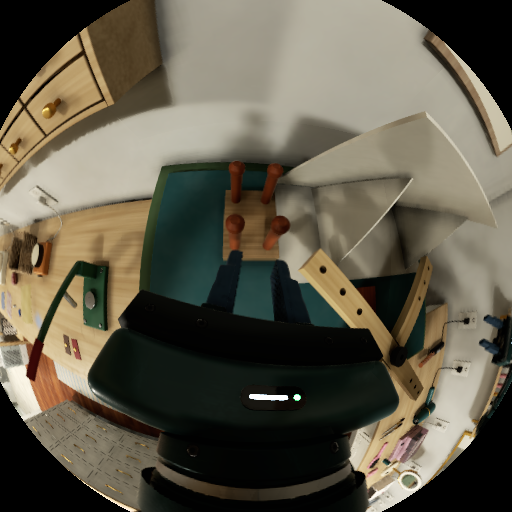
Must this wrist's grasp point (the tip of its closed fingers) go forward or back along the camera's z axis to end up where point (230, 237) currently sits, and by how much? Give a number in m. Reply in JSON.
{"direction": "forward", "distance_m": 0.054}

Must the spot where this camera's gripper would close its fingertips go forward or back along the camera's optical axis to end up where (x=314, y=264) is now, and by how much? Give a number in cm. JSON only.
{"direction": "forward", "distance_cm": 4.5}

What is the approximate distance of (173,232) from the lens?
27.0 cm

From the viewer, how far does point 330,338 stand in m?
0.061

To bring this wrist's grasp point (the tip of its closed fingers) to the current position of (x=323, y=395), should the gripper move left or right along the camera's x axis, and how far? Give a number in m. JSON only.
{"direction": "right", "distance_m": 0.020}

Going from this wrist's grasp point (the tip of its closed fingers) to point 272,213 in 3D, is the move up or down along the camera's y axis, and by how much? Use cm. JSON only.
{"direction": "up", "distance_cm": 7.8}

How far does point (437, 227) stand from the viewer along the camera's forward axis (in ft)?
0.692

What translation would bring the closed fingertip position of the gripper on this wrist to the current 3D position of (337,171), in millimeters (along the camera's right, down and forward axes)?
(89, -101, 7)

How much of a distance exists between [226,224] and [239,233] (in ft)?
0.076

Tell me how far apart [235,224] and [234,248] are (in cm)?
7.9

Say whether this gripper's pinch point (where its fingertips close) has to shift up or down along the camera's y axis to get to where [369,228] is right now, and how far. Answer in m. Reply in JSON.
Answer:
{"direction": "up", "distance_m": 0.040}

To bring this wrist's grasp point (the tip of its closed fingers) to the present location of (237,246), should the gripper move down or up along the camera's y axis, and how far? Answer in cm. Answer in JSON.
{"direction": "up", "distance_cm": 2.1}

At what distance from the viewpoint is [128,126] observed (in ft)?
0.607

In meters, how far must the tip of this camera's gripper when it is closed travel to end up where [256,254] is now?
0.106

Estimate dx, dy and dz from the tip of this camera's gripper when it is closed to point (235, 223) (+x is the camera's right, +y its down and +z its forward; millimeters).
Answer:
(-22, -41, 19)

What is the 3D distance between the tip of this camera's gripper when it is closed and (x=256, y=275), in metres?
0.120

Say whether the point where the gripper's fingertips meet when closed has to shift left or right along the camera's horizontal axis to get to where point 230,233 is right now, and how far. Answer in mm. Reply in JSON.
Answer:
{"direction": "left", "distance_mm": 30}

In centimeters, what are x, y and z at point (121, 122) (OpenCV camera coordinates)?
(-23.9, -23.7, 17.0)

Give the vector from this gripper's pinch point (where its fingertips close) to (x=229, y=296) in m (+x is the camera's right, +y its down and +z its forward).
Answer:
(-0.016, 0.014, -0.061)
